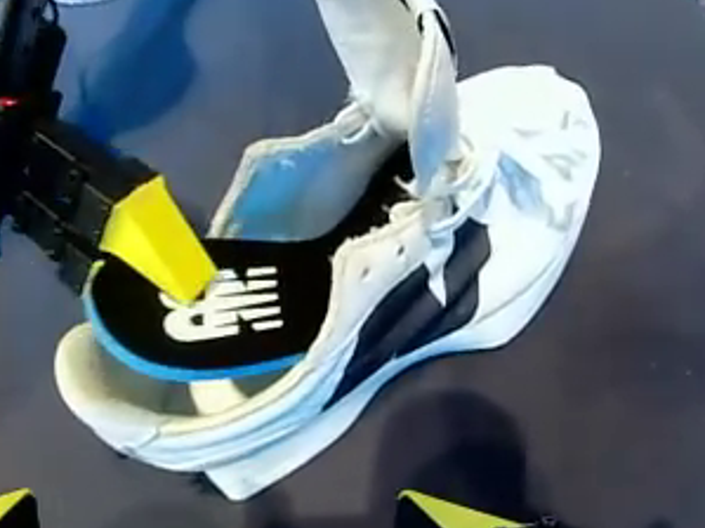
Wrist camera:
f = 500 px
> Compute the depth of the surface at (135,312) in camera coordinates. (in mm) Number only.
147
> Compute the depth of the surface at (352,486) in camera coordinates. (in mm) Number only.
226
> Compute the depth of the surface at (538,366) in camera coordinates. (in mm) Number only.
234
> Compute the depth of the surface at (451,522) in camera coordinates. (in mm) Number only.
86
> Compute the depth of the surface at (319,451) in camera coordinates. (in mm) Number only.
231
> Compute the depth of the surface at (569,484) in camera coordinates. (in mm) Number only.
206
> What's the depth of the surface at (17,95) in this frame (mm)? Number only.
136
